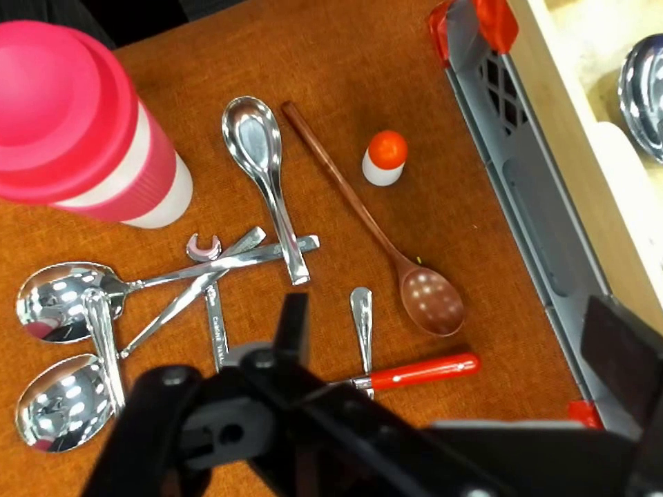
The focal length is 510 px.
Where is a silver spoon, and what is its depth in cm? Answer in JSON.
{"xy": [249, 126], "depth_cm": 39.8}
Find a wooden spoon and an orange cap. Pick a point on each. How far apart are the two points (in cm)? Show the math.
Wooden spoon: at (430, 297), depth ≈ 39.4 cm
Orange cap: at (387, 147), depth ≈ 36.1 cm
Offset in the image plane ≈ 11.6 cm
Depth offset = 39.4 - 36.1 = 3.3 cm
Straight-line distance = √(offset in the image plane² + depth offset²) = √(11.6² + 3.3²) = 12.1 cm
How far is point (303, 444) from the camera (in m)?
0.10
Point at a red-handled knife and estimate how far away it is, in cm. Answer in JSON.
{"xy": [461, 364], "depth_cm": 38.1}
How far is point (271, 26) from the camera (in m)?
0.45
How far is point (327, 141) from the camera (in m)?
0.42
